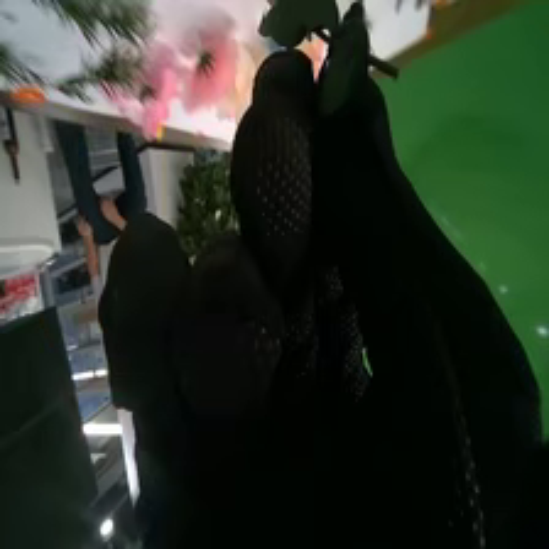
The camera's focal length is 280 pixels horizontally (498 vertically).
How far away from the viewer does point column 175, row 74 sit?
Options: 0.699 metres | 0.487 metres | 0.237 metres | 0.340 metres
0.237 metres

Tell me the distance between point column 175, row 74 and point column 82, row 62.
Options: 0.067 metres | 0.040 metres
0.067 metres

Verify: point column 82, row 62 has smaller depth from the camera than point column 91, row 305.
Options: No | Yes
Yes

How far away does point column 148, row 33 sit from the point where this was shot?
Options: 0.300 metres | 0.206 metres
0.206 metres

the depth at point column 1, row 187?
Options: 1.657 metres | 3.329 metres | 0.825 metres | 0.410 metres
1.657 metres

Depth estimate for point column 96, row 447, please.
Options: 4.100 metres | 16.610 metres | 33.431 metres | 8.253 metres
4.100 metres

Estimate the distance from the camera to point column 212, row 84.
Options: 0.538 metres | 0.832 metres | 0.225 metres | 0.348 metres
0.225 metres

